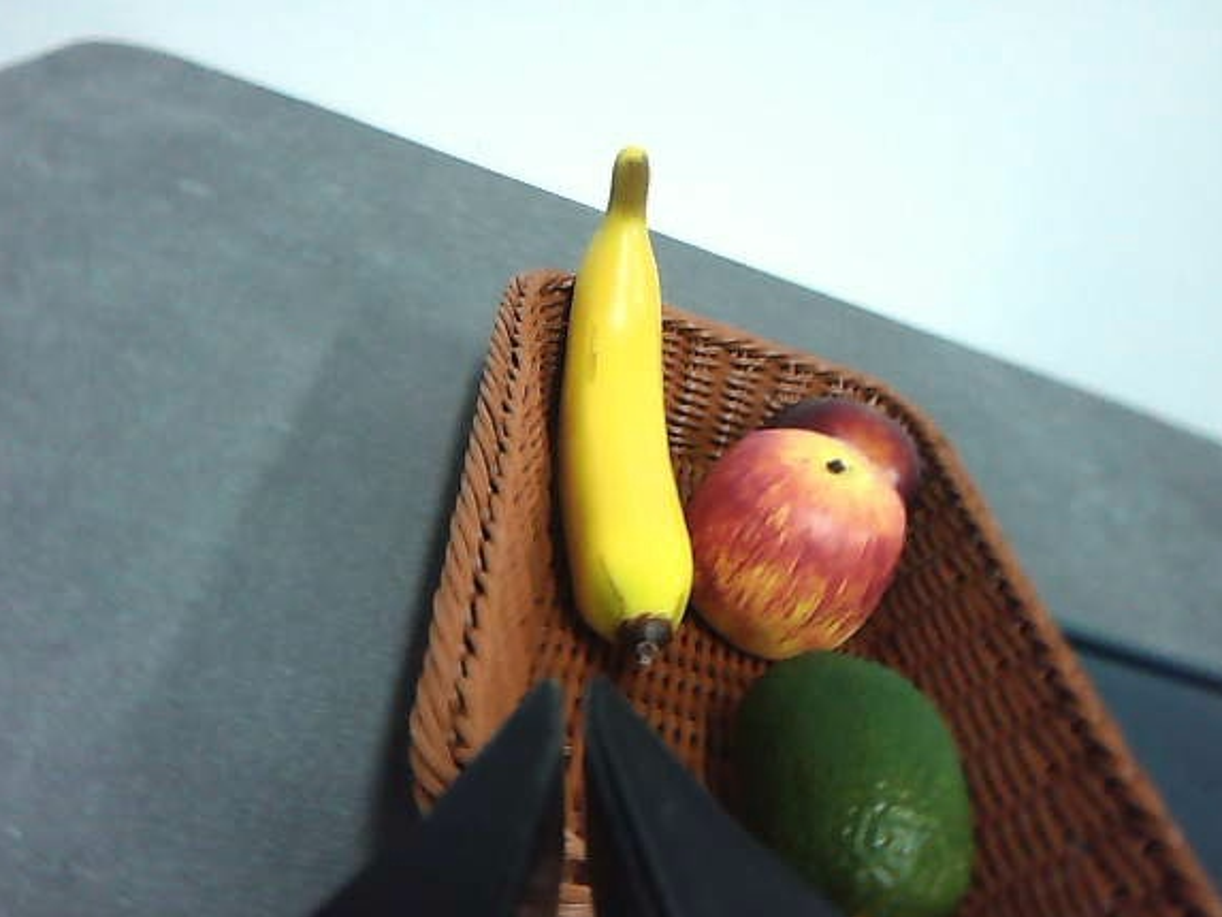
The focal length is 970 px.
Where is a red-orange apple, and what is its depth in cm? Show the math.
Position in the image: (800, 544)
Opposite edges: (710, 622), (871, 461)
Apparent span = sqrt((871 - 710)**2 + (622 - 461)**2) = 228 px
True span ~ 7.5 cm
Depth = focal length * true span / apparent span = 970 * 7.5 / 228 = 31.9 cm
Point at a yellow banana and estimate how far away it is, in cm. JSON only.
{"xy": [619, 408], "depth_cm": 33.8}
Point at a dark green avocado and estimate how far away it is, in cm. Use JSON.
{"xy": [858, 790], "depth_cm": 22.5}
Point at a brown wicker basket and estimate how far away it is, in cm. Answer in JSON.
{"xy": [497, 495], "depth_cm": 25.7}
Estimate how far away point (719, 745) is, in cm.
29.2
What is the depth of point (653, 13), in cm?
63.4
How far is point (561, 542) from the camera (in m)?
0.330
